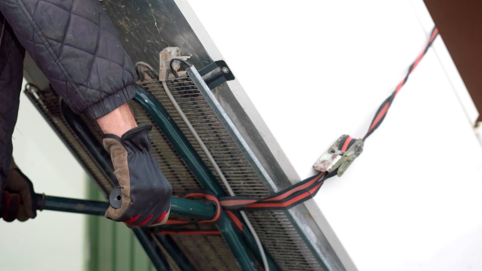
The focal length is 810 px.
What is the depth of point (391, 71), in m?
1.496
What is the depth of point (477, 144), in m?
1.662
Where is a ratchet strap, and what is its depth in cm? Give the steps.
Location: (311, 184)
Edges: (170, 233), (438, 33)
Size in pixels = √((438 - 170)² + (233 - 33)²) = 334 px
Physical size ≈ 56.5 cm
Depth = focal length · physical size / size in pixels = 810 · 56.5 / 334 = 137.0 cm
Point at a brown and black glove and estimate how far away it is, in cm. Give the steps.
Location: (138, 179)
Edges: (127, 131), (148, 225)
Size in pixels = √((148 - 127)² + (225 - 131)²) = 96 px
Physical size ≈ 14.4 cm
Depth = focal length · physical size / size in pixels = 810 · 14.4 / 96 = 121.5 cm
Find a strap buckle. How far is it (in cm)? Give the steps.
Location: (339, 156)
Edges: (317, 170), (363, 141)
Size in pixels = √((363 - 317)² + (170 - 141)²) = 54 px
Physical size ≈ 9.2 cm
Depth = focal length · physical size / size in pixels = 810 · 9.2 / 54 = 138.0 cm
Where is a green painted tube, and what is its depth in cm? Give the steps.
Location: (101, 207)
Edges: (35, 202), (214, 210)
Size in pixels = √((214 - 35)² + (210 - 202)²) = 179 px
Physical size ≈ 33.6 cm
Depth = focal length · physical size / size in pixels = 810 · 33.6 / 179 = 152.0 cm
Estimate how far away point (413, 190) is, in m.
1.521
